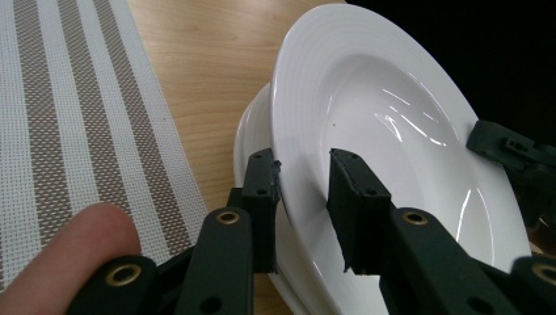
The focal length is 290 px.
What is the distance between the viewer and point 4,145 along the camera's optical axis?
0.127 m

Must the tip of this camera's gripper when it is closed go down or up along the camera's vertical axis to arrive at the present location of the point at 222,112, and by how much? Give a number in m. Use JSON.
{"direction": "up", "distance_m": 0.041}

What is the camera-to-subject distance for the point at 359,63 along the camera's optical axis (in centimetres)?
18.0

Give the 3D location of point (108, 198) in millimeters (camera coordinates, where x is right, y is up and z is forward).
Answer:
(-81, -20, 135)

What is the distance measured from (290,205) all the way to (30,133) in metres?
0.132

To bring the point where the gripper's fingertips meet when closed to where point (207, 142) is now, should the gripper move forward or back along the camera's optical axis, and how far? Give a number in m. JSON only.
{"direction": "forward", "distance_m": 0.074}

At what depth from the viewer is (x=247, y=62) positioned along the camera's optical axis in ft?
0.887

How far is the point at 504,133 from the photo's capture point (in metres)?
0.207

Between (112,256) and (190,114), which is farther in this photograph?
(190,114)

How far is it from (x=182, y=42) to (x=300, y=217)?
0.206 m

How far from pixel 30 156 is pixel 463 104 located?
282 mm

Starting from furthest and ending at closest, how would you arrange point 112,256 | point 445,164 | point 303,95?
1. point 445,164
2. point 303,95
3. point 112,256

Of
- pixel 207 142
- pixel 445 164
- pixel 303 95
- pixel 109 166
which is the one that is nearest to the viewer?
pixel 303 95

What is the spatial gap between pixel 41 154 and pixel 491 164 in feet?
0.930

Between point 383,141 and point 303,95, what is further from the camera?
point 383,141

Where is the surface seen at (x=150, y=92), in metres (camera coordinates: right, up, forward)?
(-0.085, 0.043, 0.188)

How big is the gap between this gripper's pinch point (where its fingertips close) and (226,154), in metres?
0.088

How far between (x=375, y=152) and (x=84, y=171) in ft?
0.544

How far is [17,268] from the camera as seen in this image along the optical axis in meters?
0.105

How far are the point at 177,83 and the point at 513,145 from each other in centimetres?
24.9

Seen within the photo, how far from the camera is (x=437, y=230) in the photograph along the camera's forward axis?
0.210ft

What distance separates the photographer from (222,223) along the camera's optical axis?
6.7 cm

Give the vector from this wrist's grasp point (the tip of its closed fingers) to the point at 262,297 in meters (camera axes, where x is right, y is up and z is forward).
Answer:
(-0.017, -0.064, 0.031)

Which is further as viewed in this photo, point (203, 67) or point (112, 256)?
point (203, 67)

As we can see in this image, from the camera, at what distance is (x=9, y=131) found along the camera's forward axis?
0.430 ft

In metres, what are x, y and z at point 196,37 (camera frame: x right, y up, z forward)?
(-0.073, 0.107, 0.253)

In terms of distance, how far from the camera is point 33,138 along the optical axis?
0.134m
